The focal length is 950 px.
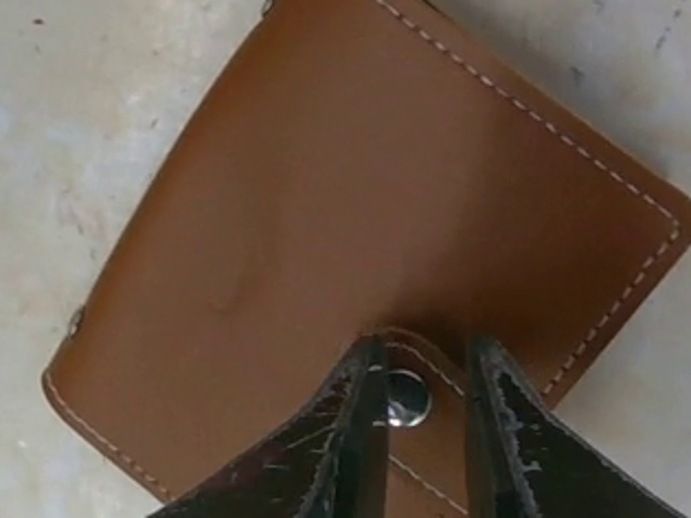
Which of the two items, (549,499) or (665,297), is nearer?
(549,499)

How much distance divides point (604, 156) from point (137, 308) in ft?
0.291

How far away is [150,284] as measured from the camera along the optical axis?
0.176m

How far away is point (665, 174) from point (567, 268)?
1.02 inches

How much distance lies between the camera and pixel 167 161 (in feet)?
0.564

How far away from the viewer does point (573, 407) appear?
0.558ft

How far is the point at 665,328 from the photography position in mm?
160

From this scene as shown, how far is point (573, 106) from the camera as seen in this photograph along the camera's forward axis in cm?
15.6

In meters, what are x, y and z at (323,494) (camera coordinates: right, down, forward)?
(-0.002, 0.021, 0.086)

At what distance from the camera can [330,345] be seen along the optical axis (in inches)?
6.48

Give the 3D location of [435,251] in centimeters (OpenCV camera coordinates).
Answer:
(1.5, -0.1, 15.3)

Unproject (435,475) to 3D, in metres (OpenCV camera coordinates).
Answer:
(0.016, 0.036, 0.161)

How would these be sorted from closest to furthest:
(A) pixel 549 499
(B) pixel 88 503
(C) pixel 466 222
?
(A) pixel 549 499
(C) pixel 466 222
(B) pixel 88 503

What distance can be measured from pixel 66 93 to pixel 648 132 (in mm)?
109

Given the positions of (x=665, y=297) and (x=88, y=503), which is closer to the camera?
(x=665, y=297)

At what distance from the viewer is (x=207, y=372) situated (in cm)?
17.5

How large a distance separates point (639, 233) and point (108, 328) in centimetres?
9.8

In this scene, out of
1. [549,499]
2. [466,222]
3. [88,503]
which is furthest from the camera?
[88,503]

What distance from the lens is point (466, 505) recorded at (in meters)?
0.163

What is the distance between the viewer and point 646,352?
163mm

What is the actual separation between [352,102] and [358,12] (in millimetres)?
14

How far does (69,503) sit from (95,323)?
0.053m

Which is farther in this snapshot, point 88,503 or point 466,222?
point 88,503
